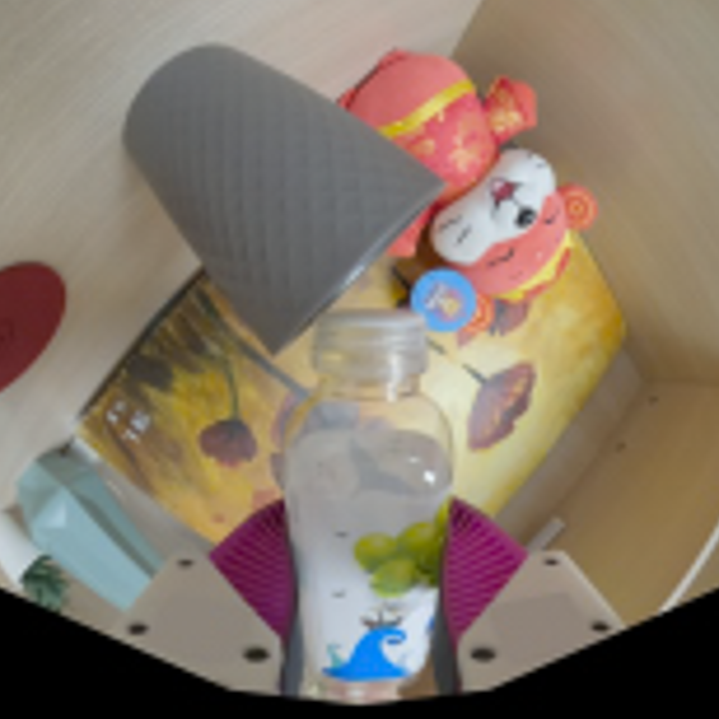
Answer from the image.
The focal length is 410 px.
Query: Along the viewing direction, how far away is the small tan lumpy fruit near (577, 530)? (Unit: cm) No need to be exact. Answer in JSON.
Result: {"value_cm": null}
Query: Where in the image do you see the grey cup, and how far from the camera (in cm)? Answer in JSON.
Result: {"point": [268, 170], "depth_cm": 10}
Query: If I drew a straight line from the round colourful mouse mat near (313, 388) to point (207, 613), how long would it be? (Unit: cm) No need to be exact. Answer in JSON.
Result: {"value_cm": null}
